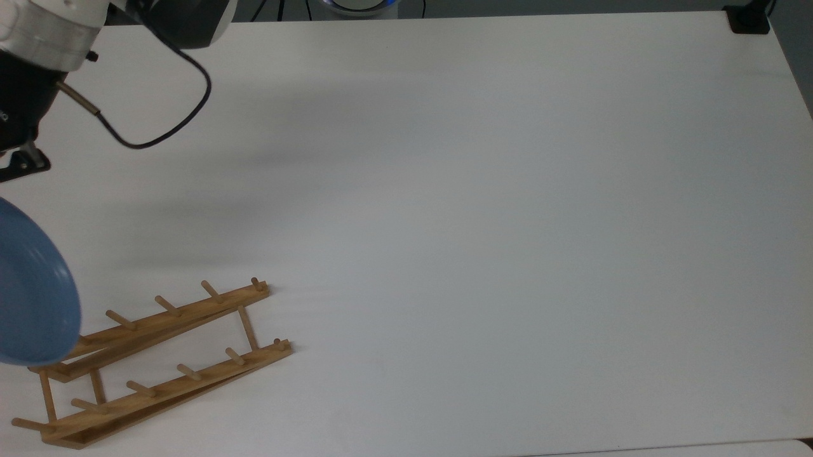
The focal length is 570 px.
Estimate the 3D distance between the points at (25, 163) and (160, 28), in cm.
18.0
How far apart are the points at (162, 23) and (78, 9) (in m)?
0.095
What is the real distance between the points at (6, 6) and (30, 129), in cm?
11.8
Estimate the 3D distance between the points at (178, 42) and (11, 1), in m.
0.149
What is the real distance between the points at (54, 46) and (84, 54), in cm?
3.4
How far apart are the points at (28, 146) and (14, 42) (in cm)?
10.3
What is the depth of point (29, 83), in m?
0.490
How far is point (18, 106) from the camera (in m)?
0.497
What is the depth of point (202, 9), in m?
0.550
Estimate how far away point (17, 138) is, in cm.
51.5
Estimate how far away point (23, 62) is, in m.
0.499
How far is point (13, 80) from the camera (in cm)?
48.3
